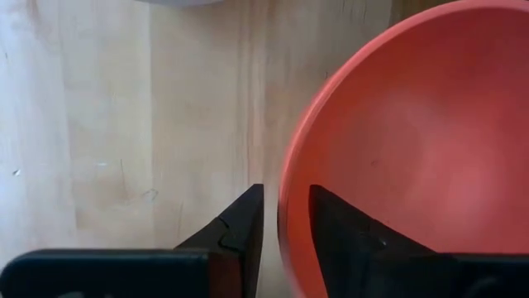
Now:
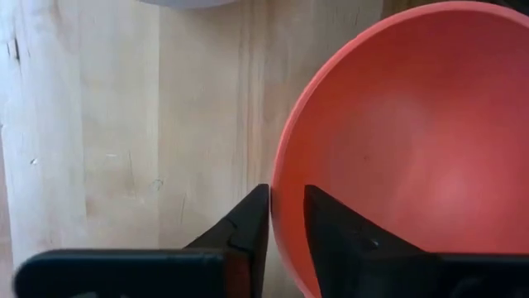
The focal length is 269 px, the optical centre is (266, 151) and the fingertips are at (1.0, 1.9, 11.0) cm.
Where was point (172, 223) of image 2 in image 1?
[168, 235]
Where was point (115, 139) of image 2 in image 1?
[105, 147]
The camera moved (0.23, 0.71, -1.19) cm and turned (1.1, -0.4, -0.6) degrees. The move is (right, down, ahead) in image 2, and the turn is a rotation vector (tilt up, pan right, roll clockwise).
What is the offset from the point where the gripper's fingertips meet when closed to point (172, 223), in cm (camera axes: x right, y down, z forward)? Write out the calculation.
Same point in image 1: (168, 235)
Lens distortion: small
Corrected for the turn = (168, 235) rotated by (-1.1, 0.4, 0.6) degrees = (169, 239)
Disparity in y = 239 - 223 = 16 px
Pixels from centre = 239 - 151 = 88 px
Depth = (focal length × move down - pixels from centre × move ahead) / disparity = (269 × 0.71 - 88 × (-1.19)) / 16 = (190.99 - (-104.72)) / 16 = 295.71 / 16 = 18.5 cm
Right of the camera = (x - centre x) × depth / focal length = (172 - 266) × 18.5 / 269 = -6.5 cm
Down from the camera = (y - centre y) × depth / focal length = (223 - 151) × 18.5 / 269 = 5.0 cm
Offset = (right, down, depth) - fingertips = (-6.5, 5.0, 18.5) - (1.0, 1.9, 11.0) = (-7.5, 3.1, 7.5) cm
Is that point where the fingertips would close? no
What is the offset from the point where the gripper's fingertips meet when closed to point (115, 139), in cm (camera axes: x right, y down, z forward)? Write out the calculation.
Same point in image 1: (105, 147)
Lens distortion: small
Corrected for the turn = (105, 147) rotated by (-1.1, 0.4, 0.6) degrees = (108, 151)
Disparity in y = 151 - 139 = 12 px
Pixels from centre = 151 - 151 = 0 px
Depth = (focal length × move down - pixels from centre × move ahead) / disparity = (269 × 0.71 - 0 × (-1.19)) / 12 = (190.99 - 0) / 12 = 190.99 / 12 = 15.9 cm
Right of the camera = (x - centre x) × depth / focal length = (115 - 266) × 15.9 / 269 = -8.9 cm
Down from the camera = (y - centre y) × depth / focal length = (139 - 151) × 15.9 / 269 = -0.7 cm
Offset = (right, down, depth) - fingertips = (-8.9, -0.7, 15.9) - (1.0, 1.9, 11.0) = (-9.9, -2.6, 4.9) cm
Is that point where the fingertips would close? no
